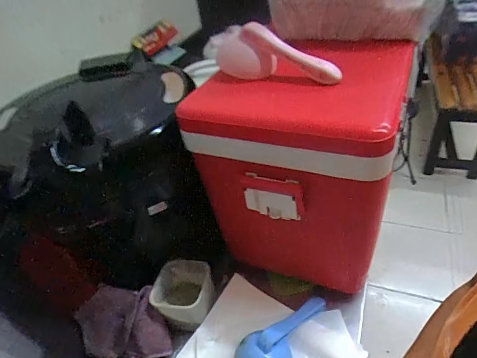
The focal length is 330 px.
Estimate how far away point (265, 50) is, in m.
0.476
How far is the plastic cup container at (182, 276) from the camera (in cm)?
61.3
